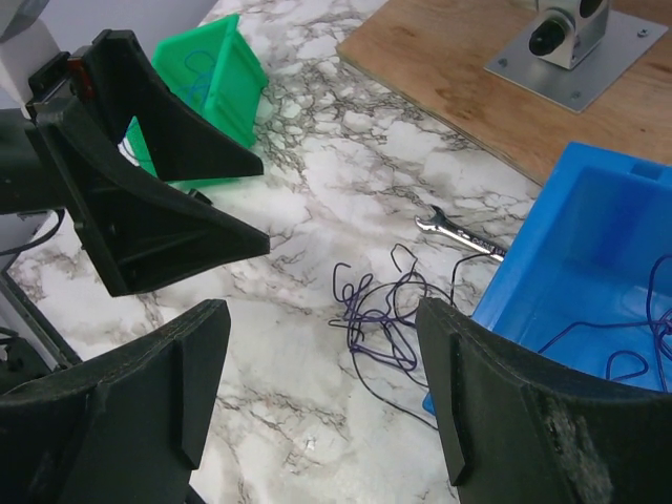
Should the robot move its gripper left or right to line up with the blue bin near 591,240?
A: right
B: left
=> A: right
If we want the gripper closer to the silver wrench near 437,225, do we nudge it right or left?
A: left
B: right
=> B: right
